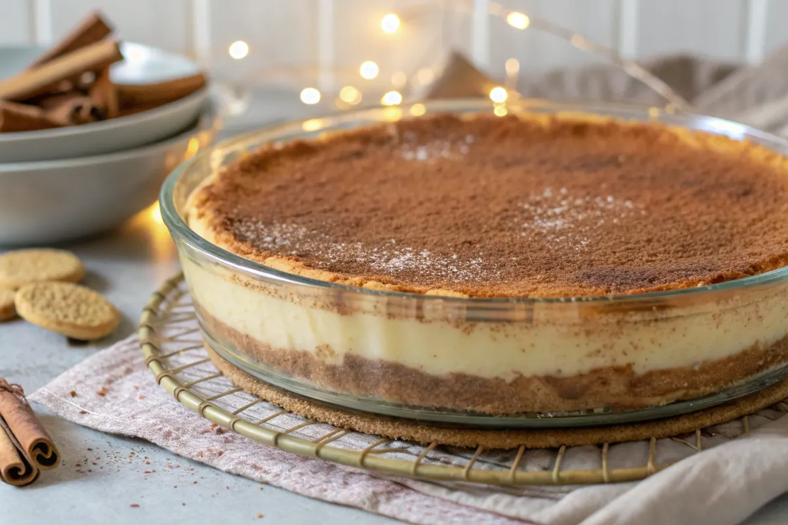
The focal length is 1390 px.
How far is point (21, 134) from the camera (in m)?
0.76
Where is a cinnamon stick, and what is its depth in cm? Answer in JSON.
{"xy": [159, 91], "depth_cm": 84.2}
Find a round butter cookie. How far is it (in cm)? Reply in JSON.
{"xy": [66, 309], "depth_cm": 71.0}
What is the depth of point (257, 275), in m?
0.59
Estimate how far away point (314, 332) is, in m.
0.60
